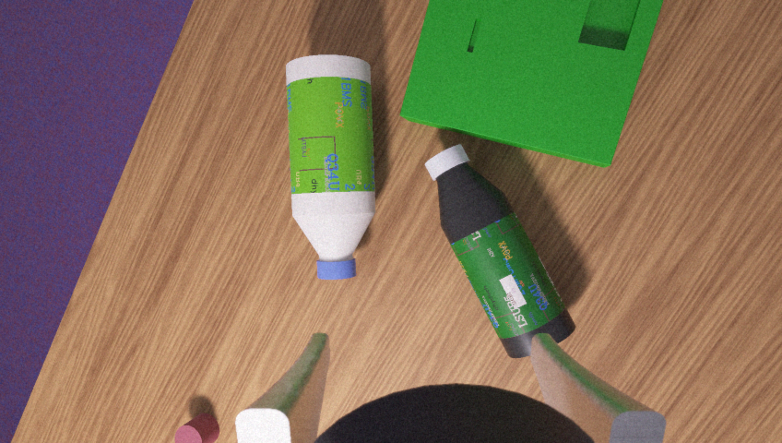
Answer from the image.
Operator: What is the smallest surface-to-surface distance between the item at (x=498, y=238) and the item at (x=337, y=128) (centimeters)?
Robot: 4
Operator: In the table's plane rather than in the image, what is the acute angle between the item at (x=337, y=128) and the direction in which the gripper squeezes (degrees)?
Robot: 88
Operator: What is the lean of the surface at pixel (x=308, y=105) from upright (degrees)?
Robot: 85
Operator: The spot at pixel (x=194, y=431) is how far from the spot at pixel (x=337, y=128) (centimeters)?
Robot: 30
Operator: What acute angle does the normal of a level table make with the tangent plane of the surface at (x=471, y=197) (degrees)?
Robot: 62
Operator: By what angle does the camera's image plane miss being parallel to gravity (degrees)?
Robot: 74
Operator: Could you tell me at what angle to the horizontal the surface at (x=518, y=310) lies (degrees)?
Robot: 3
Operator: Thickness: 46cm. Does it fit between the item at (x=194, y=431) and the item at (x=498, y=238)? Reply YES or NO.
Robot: NO
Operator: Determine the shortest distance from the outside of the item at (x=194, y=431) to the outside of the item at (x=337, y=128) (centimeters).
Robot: 19
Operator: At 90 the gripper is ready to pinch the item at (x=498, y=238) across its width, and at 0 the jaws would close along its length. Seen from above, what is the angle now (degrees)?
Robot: 62
